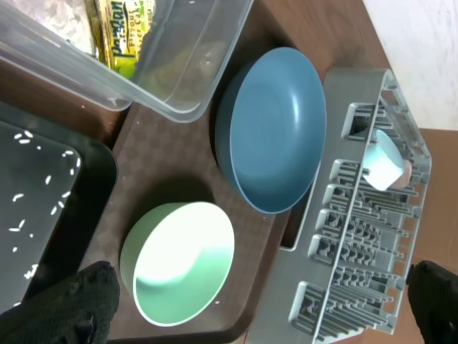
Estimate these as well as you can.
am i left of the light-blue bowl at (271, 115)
yes
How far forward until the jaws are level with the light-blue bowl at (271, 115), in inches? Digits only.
14.2
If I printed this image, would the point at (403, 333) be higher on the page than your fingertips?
no
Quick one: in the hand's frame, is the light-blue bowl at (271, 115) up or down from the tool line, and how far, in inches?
down 2.6
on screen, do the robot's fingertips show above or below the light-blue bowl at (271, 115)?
below
